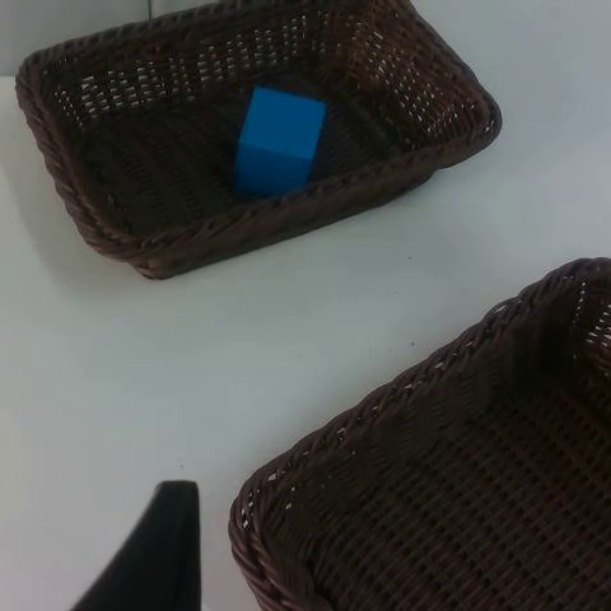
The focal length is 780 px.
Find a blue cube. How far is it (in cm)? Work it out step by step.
Position in the image: (284, 121)
Edges: (240, 136), (313, 155)
Apparent size = sqrt((313 - 240)**2 + (155 - 136)**2) = 75 px
Physical size ~ 4.8 cm
Distance = focal length * physical size / apparent size = 780 * 4.8 / 75 = 49.9 cm
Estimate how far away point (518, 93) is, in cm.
63.7
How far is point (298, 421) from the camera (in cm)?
47.3
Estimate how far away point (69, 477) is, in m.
0.449
